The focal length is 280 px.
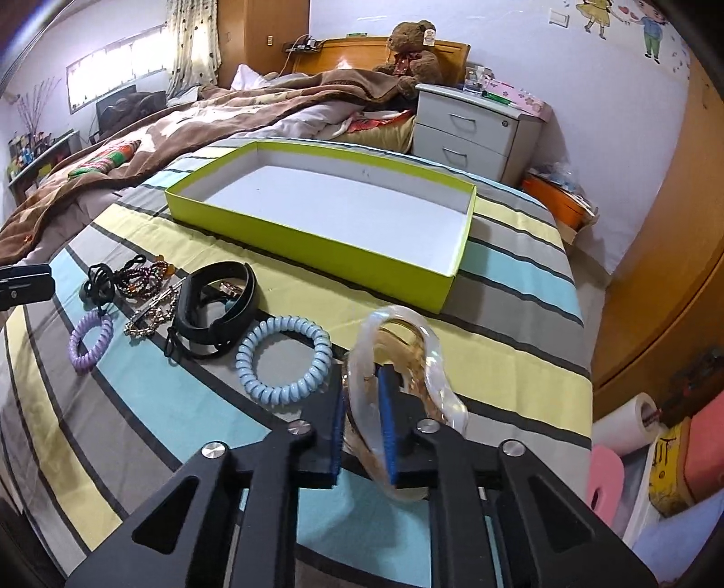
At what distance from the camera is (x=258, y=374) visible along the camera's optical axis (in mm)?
142

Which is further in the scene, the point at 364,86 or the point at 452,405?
the point at 364,86

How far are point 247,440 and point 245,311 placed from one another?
0.071 metres

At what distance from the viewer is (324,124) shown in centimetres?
76.0

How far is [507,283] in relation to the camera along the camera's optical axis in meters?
0.199

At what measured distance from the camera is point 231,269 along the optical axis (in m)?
0.178

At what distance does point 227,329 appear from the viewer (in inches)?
5.57

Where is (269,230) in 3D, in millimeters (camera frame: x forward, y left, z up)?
(181, 63, 51)

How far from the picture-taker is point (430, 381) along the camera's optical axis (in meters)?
0.120

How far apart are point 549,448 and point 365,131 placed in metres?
1.010

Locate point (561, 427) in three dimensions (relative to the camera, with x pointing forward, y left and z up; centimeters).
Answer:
(12.3, -12.1, -7.4)

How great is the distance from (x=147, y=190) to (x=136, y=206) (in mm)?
47

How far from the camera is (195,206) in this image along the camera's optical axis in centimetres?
20.0

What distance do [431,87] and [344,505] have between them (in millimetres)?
1119

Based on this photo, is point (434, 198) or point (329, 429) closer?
point (329, 429)

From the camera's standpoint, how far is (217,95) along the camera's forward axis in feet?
4.350

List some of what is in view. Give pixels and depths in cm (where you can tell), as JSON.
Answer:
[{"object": "empty lime-green box", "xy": [316, 251], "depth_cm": 17.7}, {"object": "clear bangle", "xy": [434, 357]}, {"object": "light blue coil band", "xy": [283, 359]}, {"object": "rhinestone clip", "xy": [151, 318], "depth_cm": 15.8}, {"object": "black strap band", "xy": [217, 312]}, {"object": "wooden wardrobe", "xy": [669, 271]}]

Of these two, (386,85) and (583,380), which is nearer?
(583,380)
